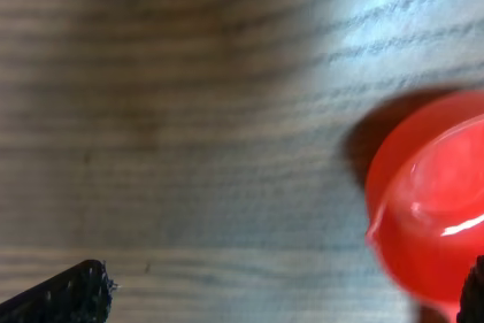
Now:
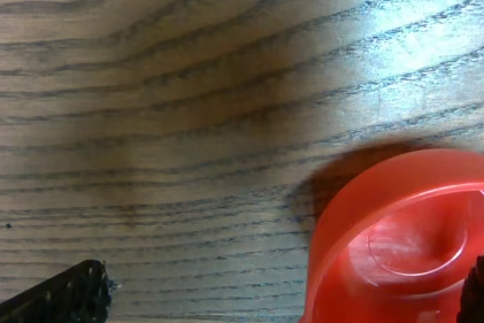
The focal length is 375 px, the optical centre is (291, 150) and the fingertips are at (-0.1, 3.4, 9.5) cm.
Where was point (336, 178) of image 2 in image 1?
[384, 121]
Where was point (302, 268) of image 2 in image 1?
[353, 200]
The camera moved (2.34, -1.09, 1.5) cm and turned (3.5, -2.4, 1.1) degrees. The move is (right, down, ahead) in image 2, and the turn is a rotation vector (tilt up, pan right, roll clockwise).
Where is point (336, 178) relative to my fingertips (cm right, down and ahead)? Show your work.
Same point in image 1: (384, 121)
Lens distortion: small
Corrected for the turn = (384, 121) rotated by (-3.5, 2.4, -1.1) degrees = (400, 142)
Shift in x = 400 - 336 = 64 px
Pixels from centre = 400 - 291 = 109 px
Depth = (focal length * move right - pixels from centre * move ahead) / shift = (375 * 2.34 - 109 * 1.5) / 64 = (877.5 - 163.5) / 64 = 714 / 64 = 11.2 cm
Right of the camera = (x - centre x) * depth / focal length = (336 - 291) * 11.2 / 375 = 1.3 cm
Down from the camera = (y - centre y) * depth / focal length = (178 - 150) * 11.2 / 375 = 0.8 cm
From the fingertips = (right, down, depth) - fingertips = (1.3, 0.8, 11.2) - (-0.1, 3.4, 9.5) = (1.4, -2.6, 1.7) cm
If I closed now, would that point be between the fingertips? no
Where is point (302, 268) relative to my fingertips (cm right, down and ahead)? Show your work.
Same point in image 1: (353, 200)
Lens distortion: small
Corrected for the turn = (353, 200) rotated by (-3.5, 2.4, -1.1) degrees = (371, 223)
Shift in x = 371 - 302 = 69 px
Pixels from centre = 371 - 291 = 80 px
Depth = (focal length * move right - pixels from centre * move ahead) / shift = (375 * 2.34 - 80 * 1.5) / 69 = (877.5 - 120) / 69 = 757.5 / 69 = 11.0 cm
Right of the camera = (x - centre x) * depth / focal length = (302 - 291) * 11.0 / 375 = 0.3 cm
Down from the camera = (y - centre y) * depth / focal length = (268 - 150) * 11.0 / 375 = 3.5 cm
From the fingertips = (right, down, depth) - fingertips = (0.3, 3.5, 11.0) - (-0.1, 3.4, 9.5) = (0.4, 0.1, 1.5) cm
If I closed now, would that point be between the fingertips? maybe
